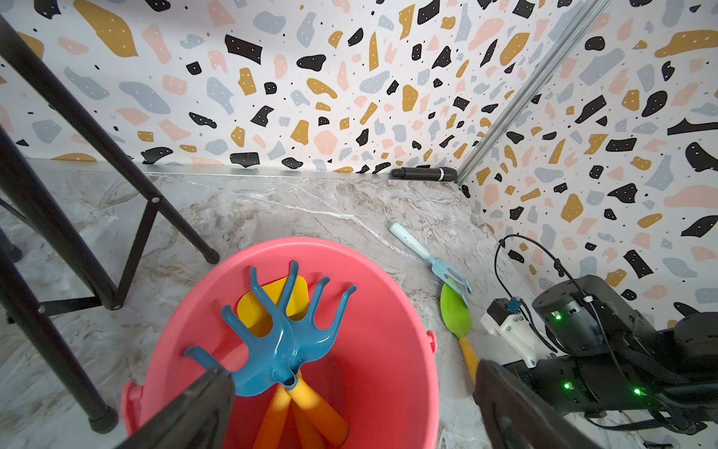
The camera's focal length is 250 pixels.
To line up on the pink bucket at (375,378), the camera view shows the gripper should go down.
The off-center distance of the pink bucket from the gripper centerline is 1 inch to the right.
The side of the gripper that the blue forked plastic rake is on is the left.
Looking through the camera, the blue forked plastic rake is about 10 inches away.
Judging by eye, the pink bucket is 11 inches from the camera.
